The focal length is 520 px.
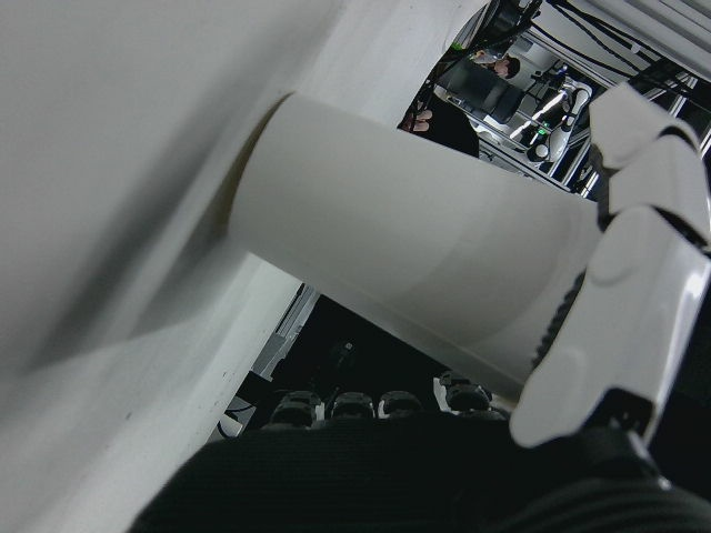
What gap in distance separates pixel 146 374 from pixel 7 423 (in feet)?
0.250

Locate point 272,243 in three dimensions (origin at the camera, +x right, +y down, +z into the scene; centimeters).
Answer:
(-2.4, -0.8, 14.8)

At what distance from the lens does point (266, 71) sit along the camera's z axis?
12.7 centimetres

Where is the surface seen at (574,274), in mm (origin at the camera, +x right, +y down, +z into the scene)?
(50, 1, 118)

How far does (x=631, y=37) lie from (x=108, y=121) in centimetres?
61.8

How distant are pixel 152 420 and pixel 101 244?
161 millimetres

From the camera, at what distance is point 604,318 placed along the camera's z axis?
78 millimetres

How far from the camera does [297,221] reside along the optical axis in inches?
5.38

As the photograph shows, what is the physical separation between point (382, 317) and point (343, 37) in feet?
0.320

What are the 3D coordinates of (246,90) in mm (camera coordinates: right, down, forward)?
(-26, -43, 123)

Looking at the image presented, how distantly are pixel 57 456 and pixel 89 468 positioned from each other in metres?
0.041

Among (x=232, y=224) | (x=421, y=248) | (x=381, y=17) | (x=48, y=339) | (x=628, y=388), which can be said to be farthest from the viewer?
(x=381, y=17)

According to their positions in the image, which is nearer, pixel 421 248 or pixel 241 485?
pixel 241 485

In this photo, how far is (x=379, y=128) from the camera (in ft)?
0.459

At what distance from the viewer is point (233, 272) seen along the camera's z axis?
0.218 m

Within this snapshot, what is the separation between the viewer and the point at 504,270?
0.120m

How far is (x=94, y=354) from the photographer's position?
128 mm

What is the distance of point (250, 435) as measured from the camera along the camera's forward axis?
0.293 feet

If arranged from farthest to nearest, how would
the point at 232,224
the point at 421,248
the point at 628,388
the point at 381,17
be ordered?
the point at 381,17 → the point at 232,224 → the point at 421,248 → the point at 628,388

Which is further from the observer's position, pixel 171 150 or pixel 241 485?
pixel 171 150

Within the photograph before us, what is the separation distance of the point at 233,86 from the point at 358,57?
0.351 feet

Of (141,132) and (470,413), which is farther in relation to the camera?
(470,413)

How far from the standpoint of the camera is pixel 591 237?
0.119 meters
